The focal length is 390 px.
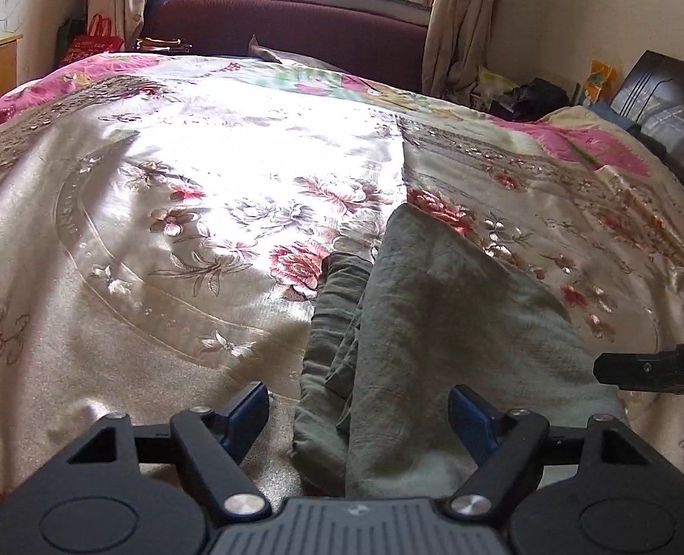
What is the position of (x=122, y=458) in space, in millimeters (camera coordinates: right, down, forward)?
(-48, 38, 67)

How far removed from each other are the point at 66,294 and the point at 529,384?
30.9 centimetres

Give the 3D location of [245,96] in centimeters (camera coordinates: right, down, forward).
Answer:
(-18.9, -35.1, 67.5)

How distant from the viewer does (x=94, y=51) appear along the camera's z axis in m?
1.572

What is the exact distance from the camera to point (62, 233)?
259mm

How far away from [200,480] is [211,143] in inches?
18.66

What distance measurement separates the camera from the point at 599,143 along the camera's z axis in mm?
892

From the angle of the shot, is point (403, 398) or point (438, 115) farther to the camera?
point (438, 115)

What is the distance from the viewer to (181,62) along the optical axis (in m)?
0.984

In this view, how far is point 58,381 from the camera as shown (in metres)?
0.173

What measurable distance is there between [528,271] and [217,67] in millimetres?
1028

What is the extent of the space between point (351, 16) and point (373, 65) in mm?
328

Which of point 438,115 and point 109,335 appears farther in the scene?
point 438,115

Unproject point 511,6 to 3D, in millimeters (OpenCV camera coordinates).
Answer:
(997, -1677, 1765)

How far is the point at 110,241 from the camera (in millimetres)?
265

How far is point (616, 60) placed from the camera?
130.3 centimetres

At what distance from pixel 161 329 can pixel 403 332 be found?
0.146 m

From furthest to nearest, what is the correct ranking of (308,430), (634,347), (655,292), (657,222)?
(657,222)
(655,292)
(634,347)
(308,430)

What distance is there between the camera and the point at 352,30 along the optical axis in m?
1.855

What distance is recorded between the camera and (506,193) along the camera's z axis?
2.019ft

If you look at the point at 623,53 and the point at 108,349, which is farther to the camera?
the point at 623,53

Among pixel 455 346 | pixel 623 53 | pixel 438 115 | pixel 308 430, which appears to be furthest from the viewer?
pixel 623 53

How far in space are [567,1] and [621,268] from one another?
2246 mm
